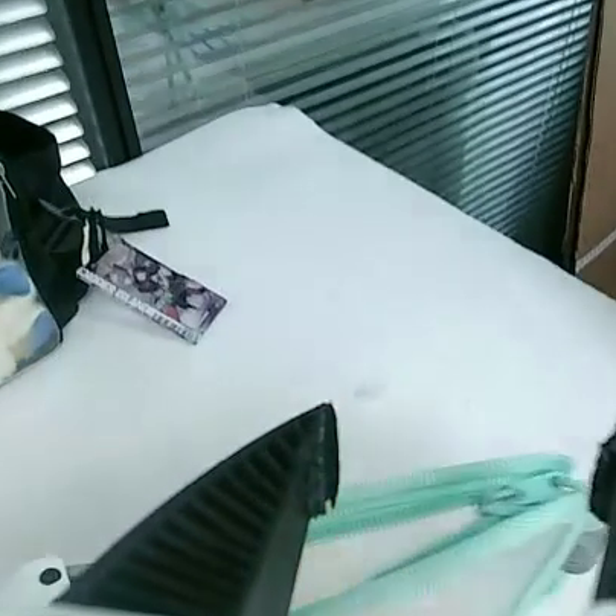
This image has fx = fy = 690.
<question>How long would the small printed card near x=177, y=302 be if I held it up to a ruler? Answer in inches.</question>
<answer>about 3.7 inches</answer>
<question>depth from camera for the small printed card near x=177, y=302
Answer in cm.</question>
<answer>about 50.6 centimetres</answer>
